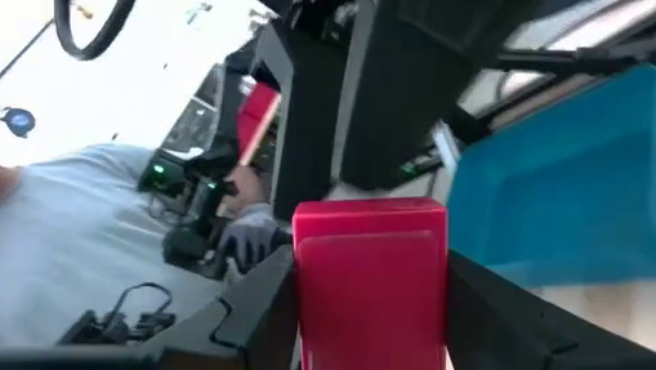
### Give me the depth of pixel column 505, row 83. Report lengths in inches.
27 in.

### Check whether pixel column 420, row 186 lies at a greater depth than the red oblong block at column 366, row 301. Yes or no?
Yes.

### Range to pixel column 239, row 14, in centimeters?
423 cm.

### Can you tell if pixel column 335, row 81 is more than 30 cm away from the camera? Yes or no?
No.

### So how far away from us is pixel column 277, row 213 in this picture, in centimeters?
13 cm.

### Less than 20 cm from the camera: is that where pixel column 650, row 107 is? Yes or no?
No.

